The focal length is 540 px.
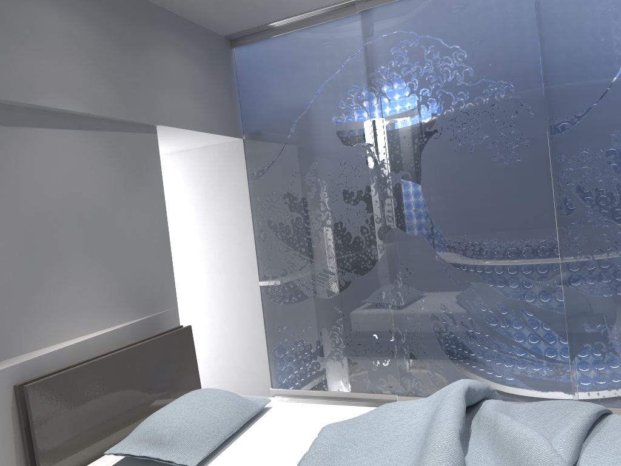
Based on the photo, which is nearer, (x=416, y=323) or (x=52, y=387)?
(x=52, y=387)

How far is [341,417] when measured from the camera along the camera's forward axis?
8.13 feet

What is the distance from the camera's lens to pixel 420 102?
11.3 feet

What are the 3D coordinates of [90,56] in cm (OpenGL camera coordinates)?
(-113, 91, -276)

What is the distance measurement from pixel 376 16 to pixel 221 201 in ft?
5.84

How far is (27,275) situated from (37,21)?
3.85 feet

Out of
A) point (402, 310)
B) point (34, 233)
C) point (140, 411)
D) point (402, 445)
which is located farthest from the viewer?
point (402, 310)

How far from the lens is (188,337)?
2998 millimetres

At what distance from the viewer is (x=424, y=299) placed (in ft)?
11.6

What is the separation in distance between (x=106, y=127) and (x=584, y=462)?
8.66 ft

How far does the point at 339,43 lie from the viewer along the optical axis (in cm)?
369

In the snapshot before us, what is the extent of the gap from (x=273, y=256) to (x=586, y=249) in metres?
2.09

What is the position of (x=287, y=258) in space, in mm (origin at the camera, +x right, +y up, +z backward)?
(-173, -187, -3992)

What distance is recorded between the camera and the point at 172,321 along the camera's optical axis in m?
3.21

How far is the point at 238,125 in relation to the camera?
13.3 feet

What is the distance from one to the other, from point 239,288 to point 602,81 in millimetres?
2810

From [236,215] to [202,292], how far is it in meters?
0.73

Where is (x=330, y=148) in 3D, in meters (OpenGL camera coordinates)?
(0.14, 0.59, -3.78)

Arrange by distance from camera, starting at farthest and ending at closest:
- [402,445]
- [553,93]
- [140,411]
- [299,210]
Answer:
[299,210] → [553,93] → [140,411] → [402,445]

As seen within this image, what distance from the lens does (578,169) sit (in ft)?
10.1

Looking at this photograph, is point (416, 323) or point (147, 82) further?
point (416, 323)

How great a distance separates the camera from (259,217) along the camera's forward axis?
160 inches

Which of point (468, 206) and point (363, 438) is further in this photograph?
point (468, 206)
